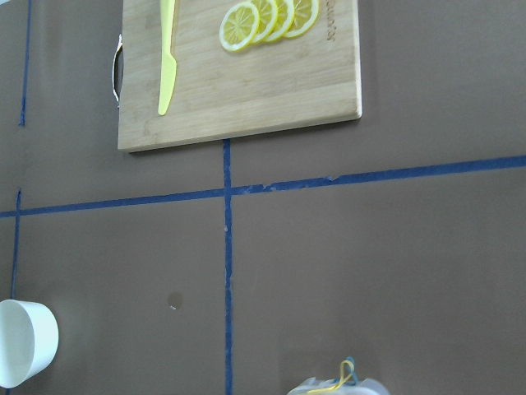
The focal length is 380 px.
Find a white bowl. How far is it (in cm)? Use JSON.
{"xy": [28, 324], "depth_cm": 57.5}
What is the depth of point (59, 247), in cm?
58.1
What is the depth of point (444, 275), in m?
0.361
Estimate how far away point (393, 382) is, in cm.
36.9
